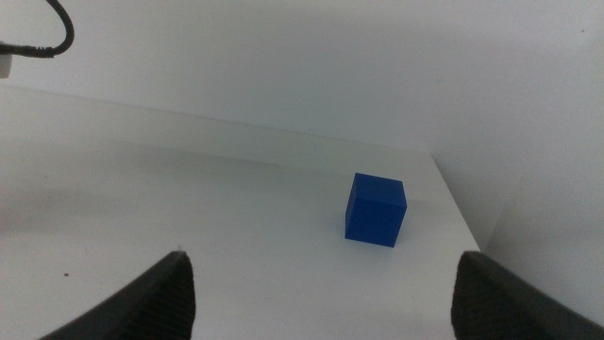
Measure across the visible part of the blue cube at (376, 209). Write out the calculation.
True size: about 6.7 cm
Opposite edges: (369, 243), (383, 177)
Size in pixels = sqrt((383 - 369)^2 + (243 - 177)^2) = 67 px
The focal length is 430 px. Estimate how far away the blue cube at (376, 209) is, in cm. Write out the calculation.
Depth = focal length * true size / size in pixels = 430 * 6.7 / 67 = 43.0 cm
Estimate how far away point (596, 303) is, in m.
0.475
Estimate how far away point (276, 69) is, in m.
0.605
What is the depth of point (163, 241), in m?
0.384
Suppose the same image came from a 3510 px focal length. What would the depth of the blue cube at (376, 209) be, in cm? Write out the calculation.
Depth = focal length * true size / size in pixels = 3510 * 6.7 / 67 = 351.0 cm
